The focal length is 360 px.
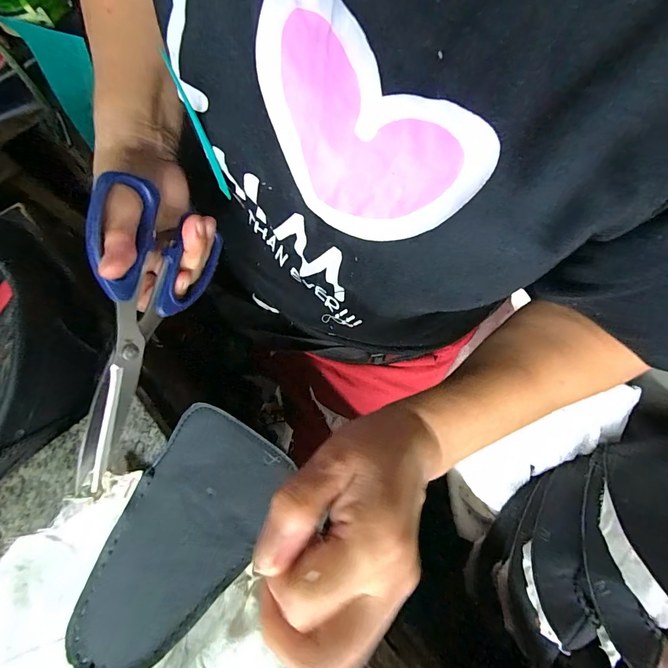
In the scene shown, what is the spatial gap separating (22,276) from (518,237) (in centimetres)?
27.0

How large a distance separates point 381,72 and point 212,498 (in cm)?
25.1

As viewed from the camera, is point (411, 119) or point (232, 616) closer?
point (411, 119)

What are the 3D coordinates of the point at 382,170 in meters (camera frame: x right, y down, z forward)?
(0.024, -0.080, 0.173)

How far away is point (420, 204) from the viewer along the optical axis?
17.2 cm

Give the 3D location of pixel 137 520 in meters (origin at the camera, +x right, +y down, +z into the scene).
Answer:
(-0.125, 0.118, 0.234)

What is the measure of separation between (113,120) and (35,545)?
0.890 feet

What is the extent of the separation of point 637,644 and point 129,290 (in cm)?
51.8

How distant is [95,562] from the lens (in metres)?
0.232

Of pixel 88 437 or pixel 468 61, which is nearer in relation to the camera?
pixel 468 61

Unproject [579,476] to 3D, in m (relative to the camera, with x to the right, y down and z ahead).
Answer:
(0.299, 0.173, 0.438)

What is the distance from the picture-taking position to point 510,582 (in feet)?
1.365

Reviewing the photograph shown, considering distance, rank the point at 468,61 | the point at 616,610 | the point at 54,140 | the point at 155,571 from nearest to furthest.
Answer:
the point at 468,61
the point at 155,571
the point at 616,610
the point at 54,140

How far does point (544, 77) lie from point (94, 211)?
0.739 ft

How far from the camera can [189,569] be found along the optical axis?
0.746 feet

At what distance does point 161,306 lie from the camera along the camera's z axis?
246 millimetres

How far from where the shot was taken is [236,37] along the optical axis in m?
0.163

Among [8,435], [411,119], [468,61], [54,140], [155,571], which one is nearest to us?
[468,61]

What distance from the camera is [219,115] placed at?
0.200m

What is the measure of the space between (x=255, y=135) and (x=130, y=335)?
14.4 cm

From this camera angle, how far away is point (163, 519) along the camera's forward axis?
234mm

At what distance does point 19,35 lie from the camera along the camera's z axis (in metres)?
0.428

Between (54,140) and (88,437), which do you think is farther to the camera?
(54,140)
